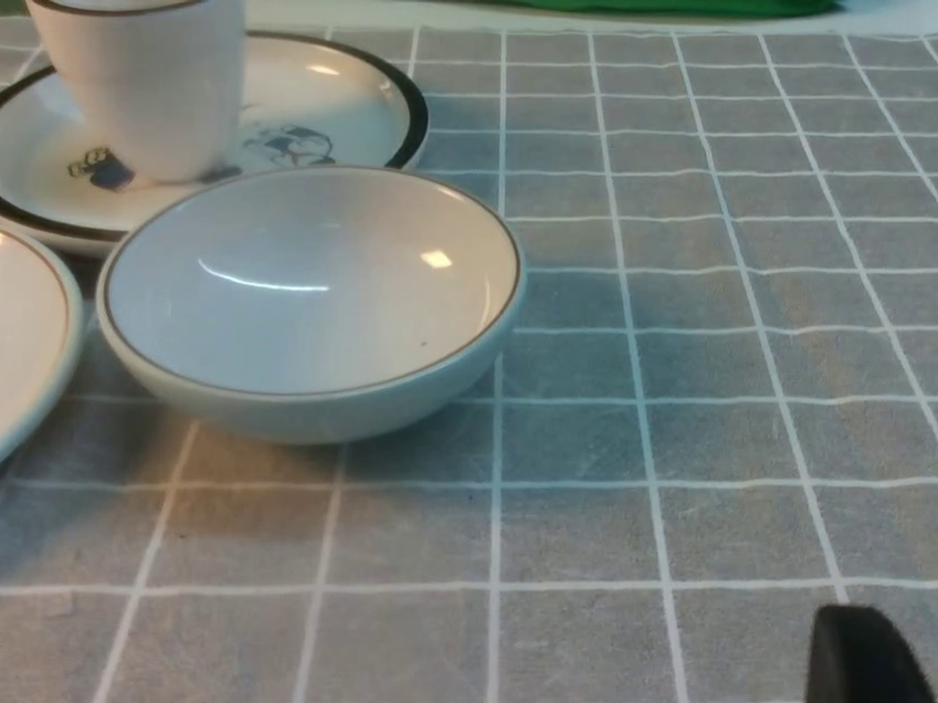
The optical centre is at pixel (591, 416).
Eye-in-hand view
Write the position of the cup relative to the camera as x, y, z, in millimeters, using the axes x right, y down, z forward. (-165, -134, 373)
